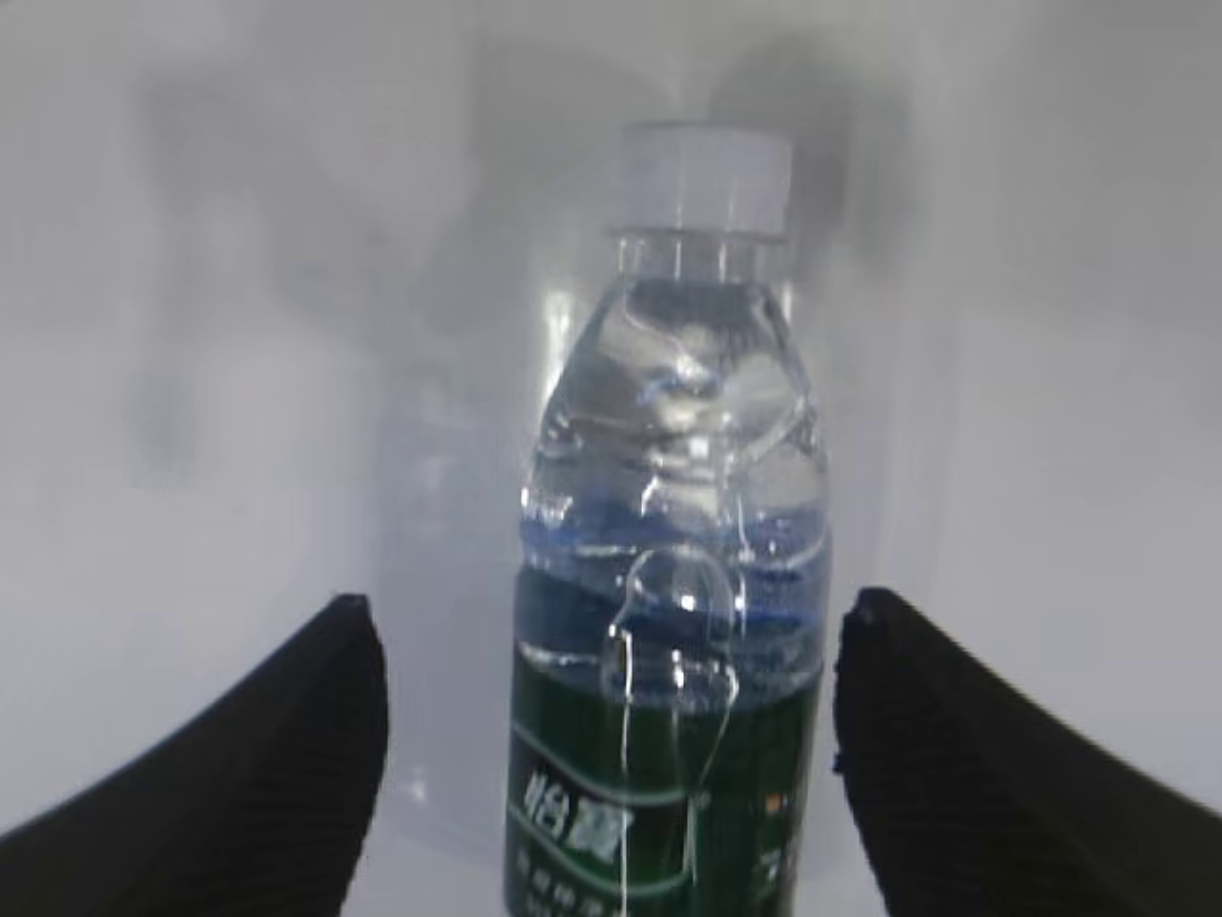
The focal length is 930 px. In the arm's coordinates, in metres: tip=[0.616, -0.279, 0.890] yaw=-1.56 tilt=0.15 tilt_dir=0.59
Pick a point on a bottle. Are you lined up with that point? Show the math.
Bottle: pixel (673, 597)
Where the gripper would land: (621, 491)
Gap right in the picture ≈ 0.009 m
Gap up in the picture ≈ -0.016 m
Picture right, in the arm's axes = (cos(yaw), sin(yaw)) = (cos(-1.56), sin(-1.56)) = (0.011, -1.000)
Picture up, in the arm's axes = (-sin(yaw), cos(yaw)) = (1.000, 0.011)
Move = gap right · picture right + gap up · picture up = 0.009 · (0.011, -1.000) + (-0.016) · (1.000, 0.011) = (-0.016, -0.009) m
New position = tip + move = (0.616, -0.279) + (-0.016, -0.009) = (0.600, -0.288) m
Length of the move = √((-0.016)² + (-0.009)²) = 0.018 m
Lined up (within 0.02 m)? 0.018 < 0.02, so yes
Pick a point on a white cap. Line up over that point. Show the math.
White cap: pixel (690, 176)
Where the gripper would land: (621, 491)
Gap right in the picture ≈ 0.011 m
Gap up in the picture ≈ 0.053 m
Picture right, in the arm's axes = (cos(yaw), sin(yaw)) = (cos(-1.56), sin(-1.56)) = (0.011, -1.000)
Picture up, in the arm's axes = (-sin(yaw), cos(yaw)) = (1.000, 0.011)
Move = gap right · picture right + gap up · picture up = 0.011 · (0.011, -1.000) + 0.053 · (1.000, 0.011) = (0.053, -0.010) m
New position = tip + move = (0.616, -0.279) + (0.053, -0.010) = (0.669, -0.289) m
Length of the move = √(0.053² + (-0.010)²) = 0.054 m
Lined up before moving (within 0.02 m)? 0.054 ≥ 0.02, so no
